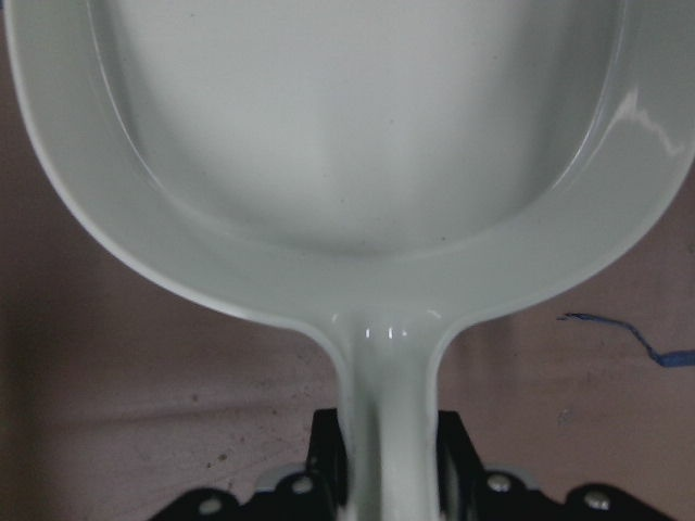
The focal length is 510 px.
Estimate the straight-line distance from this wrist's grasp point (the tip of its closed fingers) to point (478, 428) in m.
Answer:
0.173

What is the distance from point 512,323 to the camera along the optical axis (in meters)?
0.306

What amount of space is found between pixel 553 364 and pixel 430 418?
0.643ft

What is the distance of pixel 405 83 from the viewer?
0.207 meters

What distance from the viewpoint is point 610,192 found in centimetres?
17.9

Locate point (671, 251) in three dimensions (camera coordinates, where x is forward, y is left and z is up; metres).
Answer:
(0.305, -0.195, 0.006)

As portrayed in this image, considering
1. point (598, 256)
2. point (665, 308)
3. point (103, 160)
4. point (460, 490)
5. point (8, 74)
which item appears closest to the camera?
point (460, 490)

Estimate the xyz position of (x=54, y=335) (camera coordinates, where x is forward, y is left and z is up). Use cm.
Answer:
(29.7, 17.4, -4.4)

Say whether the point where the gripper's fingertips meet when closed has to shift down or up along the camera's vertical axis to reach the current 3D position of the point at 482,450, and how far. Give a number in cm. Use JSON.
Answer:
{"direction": "down", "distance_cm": 6.1}

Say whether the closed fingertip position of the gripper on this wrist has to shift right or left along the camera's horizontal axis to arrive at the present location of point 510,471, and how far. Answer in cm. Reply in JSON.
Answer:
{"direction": "right", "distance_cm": 2.5}

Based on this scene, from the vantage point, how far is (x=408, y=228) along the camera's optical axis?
0.685 ft

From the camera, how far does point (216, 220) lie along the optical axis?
0.687 feet

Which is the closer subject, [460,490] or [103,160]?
[460,490]

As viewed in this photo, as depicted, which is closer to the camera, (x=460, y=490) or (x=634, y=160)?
(x=460, y=490)

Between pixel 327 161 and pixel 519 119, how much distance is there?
80 millimetres

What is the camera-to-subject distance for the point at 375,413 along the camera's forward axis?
0.482 feet

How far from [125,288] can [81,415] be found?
83 mm

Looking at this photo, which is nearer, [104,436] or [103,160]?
[103,160]

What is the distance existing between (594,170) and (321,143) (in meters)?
0.106

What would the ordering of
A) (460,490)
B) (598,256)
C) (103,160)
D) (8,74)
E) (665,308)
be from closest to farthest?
(460,490), (598,256), (103,160), (8,74), (665,308)

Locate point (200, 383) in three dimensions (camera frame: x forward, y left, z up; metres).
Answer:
(0.303, 0.090, -0.074)

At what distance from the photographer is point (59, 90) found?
0.180m

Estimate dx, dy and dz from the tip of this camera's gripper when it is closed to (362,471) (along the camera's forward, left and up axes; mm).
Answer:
(-16, 8, -3)

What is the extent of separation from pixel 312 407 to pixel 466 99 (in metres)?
0.198

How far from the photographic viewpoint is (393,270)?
0.194 metres

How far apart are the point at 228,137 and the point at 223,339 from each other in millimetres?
138

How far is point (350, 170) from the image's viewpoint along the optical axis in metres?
0.209
